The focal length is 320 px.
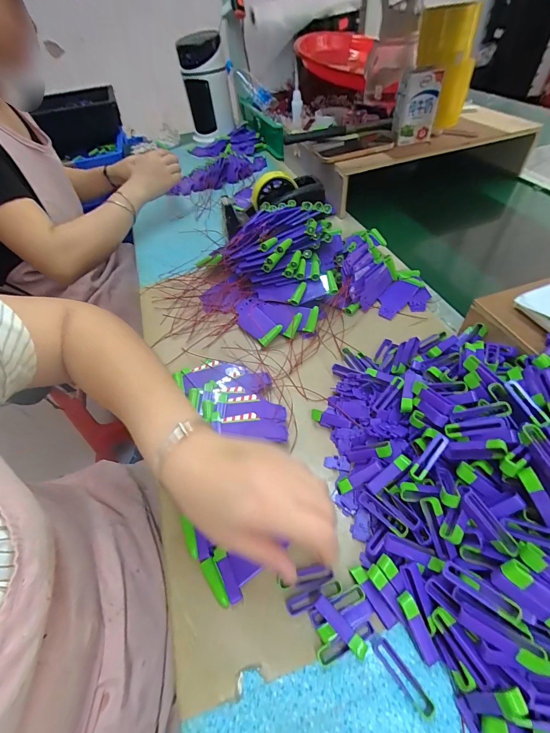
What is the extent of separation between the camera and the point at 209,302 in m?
0.50

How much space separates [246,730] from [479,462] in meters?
0.26

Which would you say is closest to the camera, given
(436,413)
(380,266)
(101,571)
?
(436,413)

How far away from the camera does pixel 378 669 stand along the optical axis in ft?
0.77

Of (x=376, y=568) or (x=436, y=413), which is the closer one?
(x=376, y=568)

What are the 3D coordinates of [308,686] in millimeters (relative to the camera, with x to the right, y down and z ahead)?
(25, 234, 232)

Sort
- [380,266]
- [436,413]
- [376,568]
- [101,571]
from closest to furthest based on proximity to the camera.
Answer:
[376,568] → [436,413] → [101,571] → [380,266]

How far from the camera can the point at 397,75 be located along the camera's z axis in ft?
2.37

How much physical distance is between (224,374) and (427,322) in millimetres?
292

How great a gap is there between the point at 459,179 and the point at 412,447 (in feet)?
2.50

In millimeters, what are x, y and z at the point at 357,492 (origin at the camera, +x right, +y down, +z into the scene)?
(78, 119, 299)

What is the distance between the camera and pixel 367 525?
290 mm

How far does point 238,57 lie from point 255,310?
895mm

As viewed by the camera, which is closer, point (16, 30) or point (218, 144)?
point (16, 30)

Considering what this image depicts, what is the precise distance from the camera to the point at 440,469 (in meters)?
0.28

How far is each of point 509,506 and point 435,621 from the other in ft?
0.33

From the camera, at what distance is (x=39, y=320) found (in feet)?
1.03

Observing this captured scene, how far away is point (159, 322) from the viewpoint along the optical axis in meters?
0.50

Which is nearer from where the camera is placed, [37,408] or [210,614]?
[210,614]

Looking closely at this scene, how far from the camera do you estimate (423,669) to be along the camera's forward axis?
0.764 ft

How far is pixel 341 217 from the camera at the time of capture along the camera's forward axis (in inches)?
26.46

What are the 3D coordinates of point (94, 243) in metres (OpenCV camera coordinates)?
(-0.324, -0.221, 0.569)

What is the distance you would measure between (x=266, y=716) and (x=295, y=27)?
7.871 ft
